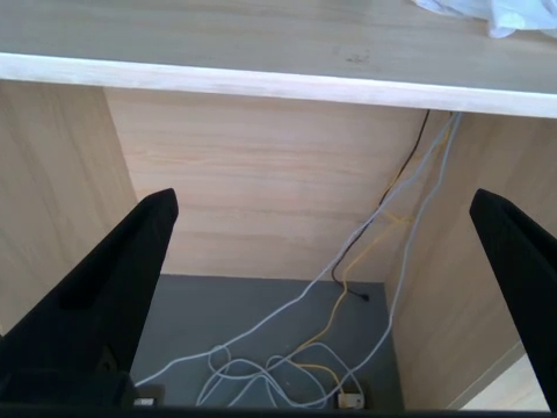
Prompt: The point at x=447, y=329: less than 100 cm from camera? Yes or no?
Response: Yes

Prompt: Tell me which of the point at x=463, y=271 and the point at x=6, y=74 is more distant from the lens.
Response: The point at x=463, y=271

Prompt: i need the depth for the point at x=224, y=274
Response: Approx. 129.3 cm

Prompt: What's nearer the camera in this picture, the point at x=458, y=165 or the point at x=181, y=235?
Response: The point at x=458, y=165

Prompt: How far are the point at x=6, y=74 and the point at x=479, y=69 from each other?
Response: Approx. 32.8 cm

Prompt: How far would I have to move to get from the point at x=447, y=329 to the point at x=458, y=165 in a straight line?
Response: Approx. 35.4 cm

